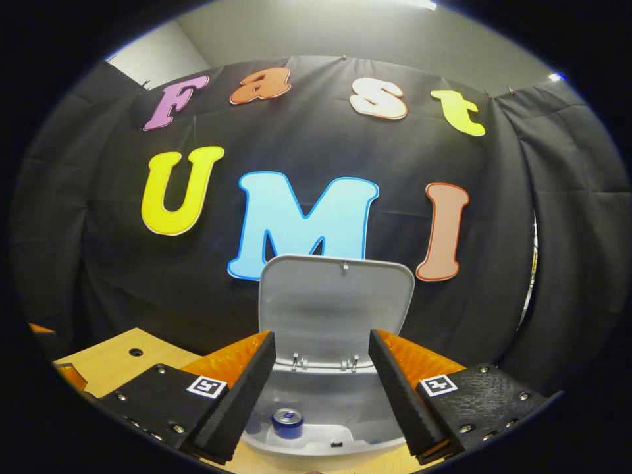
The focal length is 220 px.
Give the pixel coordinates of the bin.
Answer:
[319, 442]

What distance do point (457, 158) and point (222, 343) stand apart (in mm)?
942

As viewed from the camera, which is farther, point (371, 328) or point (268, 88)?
point (268, 88)

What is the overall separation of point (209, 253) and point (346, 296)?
0.42 m

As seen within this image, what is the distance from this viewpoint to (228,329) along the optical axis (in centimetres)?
50.6

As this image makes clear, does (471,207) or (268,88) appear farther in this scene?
(268,88)

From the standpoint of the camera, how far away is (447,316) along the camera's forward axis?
485 millimetres

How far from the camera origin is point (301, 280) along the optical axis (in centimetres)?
22.9

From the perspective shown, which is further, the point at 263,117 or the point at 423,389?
the point at 263,117

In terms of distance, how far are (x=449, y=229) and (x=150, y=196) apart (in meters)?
0.90

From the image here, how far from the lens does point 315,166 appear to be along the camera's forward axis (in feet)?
1.63

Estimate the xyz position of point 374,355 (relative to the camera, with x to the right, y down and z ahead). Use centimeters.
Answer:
(4.2, 9.7, 12.4)

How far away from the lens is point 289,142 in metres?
0.51

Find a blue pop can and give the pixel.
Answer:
[286,422]

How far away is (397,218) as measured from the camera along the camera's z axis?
0.48 m

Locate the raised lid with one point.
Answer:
(335,303)

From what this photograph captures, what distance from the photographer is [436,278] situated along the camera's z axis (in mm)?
483

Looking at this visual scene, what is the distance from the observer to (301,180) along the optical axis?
0.49 meters

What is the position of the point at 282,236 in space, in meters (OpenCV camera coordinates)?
(-0.079, -0.001, 0.482)

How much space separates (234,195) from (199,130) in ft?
1.07
